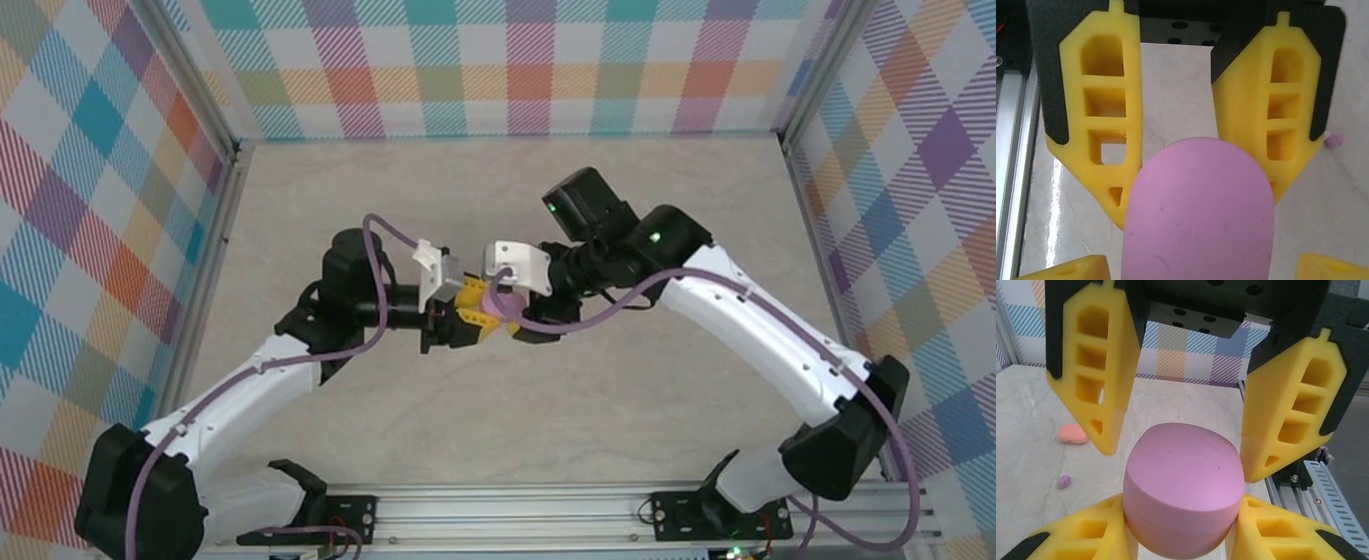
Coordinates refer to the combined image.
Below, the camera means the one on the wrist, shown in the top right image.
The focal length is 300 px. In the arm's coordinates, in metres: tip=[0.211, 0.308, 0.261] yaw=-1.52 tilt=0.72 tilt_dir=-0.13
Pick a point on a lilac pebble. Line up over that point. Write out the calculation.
Lilac pebble: at (1333, 140)
Spot straight below the gripper: (1202, 270)
Offset right in the picture ~ 0.208 m
Offset up in the picture ~ 0.127 m
Picture right, in the arm's axes = (cos(yaw), sin(yaw)) = (cos(-1.52), sin(-1.52)) = (0.051, -0.999)
Picture up, in the arm's axes = (-sin(yaw), cos(yaw)) = (0.999, 0.051)
Move = offset right * picture right + offset up * picture up = 0.208 * (0.051, -0.999) + 0.127 * (0.999, 0.051) = (0.137, -0.201) m
Goal = tip + move = (0.211, 0.308) + (0.137, -0.201) = (0.348, 0.107) m
Distance to move = sqrt(0.137**2 + (-0.201)**2) = 0.243 m
Lined up already (within 0.02 m)? 0.243 >= 0.02, so no
